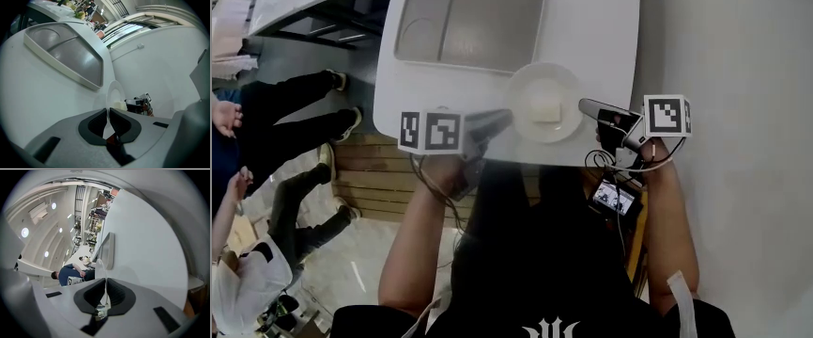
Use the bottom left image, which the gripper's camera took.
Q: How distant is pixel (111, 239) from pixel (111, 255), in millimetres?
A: 98 mm
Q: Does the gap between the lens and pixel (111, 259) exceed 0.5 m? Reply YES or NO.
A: NO
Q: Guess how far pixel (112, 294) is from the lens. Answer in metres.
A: 0.077 m
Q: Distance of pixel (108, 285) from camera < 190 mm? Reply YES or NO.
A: YES
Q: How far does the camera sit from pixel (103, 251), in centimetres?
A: 44.3 cm
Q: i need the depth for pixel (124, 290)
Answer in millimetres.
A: 57 mm
